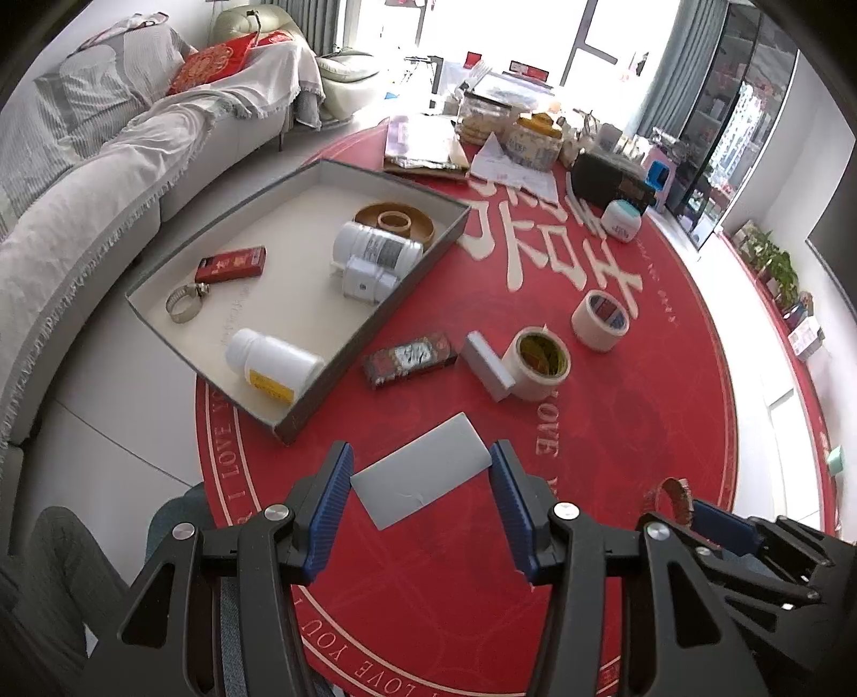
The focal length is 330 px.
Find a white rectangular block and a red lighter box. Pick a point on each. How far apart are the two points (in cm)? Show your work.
White rectangular block: pixel (423, 470), depth ≈ 11.6 cm
Red lighter box: pixel (242, 262), depth ≈ 25.7 cm
Difference in the image plane ≈ 21.0 cm
Depth difference = 25.7 − 11.6 = 14.1 cm
Distance = √(difference in the image plane² + depth difference²) = √(21.0² + 14.1²) = 25.3 cm
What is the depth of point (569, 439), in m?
0.23
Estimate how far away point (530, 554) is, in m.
0.07
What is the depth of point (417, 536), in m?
0.18
